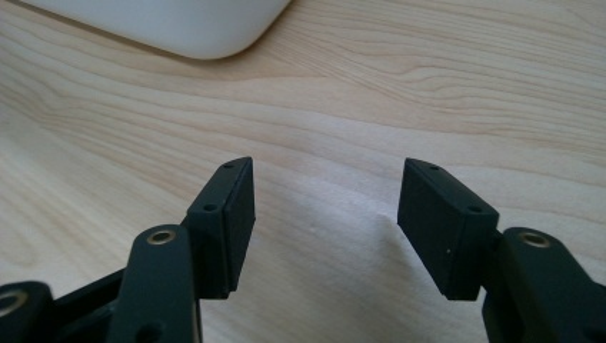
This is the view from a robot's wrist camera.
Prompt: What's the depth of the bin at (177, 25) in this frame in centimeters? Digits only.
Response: 14

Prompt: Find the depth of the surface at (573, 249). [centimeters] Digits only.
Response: 11

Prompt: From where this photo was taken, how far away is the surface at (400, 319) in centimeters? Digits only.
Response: 10

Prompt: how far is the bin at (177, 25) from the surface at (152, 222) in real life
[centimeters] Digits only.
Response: 9

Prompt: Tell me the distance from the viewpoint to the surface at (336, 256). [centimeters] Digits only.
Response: 11

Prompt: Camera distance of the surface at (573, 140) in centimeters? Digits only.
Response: 13

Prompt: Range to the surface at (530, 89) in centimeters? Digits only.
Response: 14

